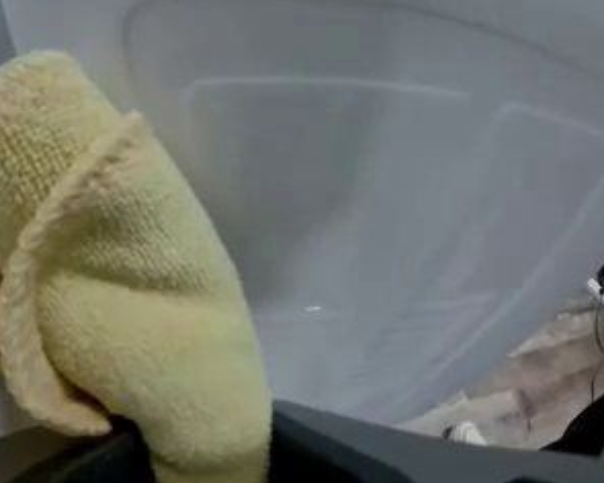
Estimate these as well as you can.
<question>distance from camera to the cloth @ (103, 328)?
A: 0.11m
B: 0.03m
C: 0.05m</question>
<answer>C: 0.05m</answer>
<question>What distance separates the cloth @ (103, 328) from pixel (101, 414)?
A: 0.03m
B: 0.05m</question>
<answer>A: 0.03m</answer>
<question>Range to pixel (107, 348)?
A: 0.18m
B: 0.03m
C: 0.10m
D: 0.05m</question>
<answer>D: 0.05m</answer>
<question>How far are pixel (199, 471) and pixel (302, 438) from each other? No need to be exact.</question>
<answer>0.03m</answer>
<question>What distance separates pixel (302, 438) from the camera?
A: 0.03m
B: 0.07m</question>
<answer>B: 0.07m</answer>
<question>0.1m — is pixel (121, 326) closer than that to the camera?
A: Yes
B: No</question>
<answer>A: Yes</answer>
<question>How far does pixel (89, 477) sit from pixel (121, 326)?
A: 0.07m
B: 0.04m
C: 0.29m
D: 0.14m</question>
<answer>B: 0.04m</answer>
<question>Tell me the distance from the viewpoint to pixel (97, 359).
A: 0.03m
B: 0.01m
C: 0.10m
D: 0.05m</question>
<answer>D: 0.05m</answer>
